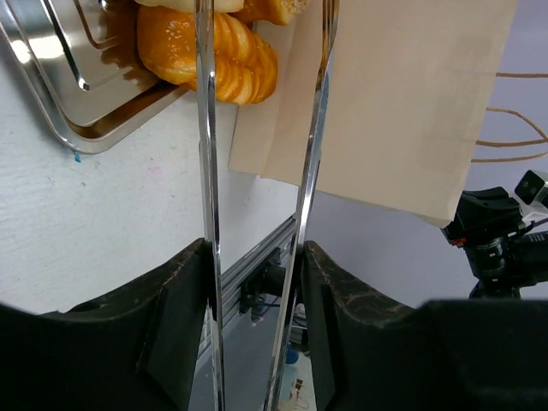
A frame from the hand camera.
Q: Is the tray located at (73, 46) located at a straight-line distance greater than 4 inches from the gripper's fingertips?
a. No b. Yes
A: b
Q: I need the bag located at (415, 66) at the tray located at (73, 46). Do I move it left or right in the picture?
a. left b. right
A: a
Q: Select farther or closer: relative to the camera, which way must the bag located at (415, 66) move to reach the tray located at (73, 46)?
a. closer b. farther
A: a
